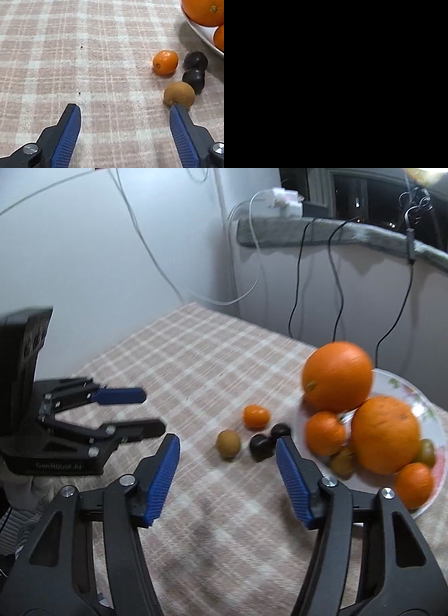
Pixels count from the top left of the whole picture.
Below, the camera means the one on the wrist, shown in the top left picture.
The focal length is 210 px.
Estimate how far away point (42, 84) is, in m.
0.182
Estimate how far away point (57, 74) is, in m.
0.192
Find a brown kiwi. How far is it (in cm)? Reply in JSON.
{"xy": [179, 94], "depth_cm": 17.2}
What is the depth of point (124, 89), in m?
0.194
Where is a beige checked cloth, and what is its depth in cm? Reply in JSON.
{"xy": [10, 66], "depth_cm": 18.7}
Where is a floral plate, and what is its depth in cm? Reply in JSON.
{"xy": [197, 31], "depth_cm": 22.0}
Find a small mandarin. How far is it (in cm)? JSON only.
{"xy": [164, 62], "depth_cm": 20.3}
